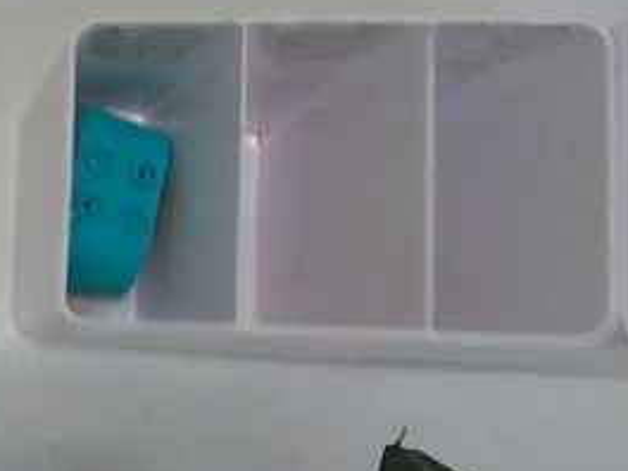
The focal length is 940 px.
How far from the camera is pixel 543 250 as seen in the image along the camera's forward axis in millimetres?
309

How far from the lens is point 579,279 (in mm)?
295

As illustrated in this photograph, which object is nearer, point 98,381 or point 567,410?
point 98,381

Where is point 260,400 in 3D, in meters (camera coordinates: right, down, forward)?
(-0.021, 0.066, 0.371)

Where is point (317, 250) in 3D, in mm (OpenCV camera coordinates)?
(1, 6, 337)

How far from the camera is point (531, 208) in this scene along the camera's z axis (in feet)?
1.042

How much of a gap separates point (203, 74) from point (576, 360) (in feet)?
0.536

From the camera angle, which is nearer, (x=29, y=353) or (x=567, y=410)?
(x=29, y=353)

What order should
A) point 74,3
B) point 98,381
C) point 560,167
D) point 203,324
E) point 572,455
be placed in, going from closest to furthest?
point 203,324 → point 560,167 → point 98,381 → point 74,3 → point 572,455

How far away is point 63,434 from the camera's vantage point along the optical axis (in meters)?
0.328

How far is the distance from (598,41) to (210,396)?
0.180 meters

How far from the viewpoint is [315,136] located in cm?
35.1

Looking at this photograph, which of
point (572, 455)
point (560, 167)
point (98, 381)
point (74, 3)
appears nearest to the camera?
point (560, 167)

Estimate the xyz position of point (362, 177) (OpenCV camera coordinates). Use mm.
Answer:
(15, -18, 318)

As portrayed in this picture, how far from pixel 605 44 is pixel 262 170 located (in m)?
0.138

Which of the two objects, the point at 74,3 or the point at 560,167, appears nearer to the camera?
the point at 560,167

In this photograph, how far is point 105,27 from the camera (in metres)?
0.289

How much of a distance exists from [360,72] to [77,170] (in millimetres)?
101

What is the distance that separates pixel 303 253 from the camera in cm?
34.5

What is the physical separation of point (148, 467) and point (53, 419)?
4.1 centimetres

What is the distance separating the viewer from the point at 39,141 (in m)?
0.315

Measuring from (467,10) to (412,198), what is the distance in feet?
0.656

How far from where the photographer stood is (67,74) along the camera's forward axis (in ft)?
0.940
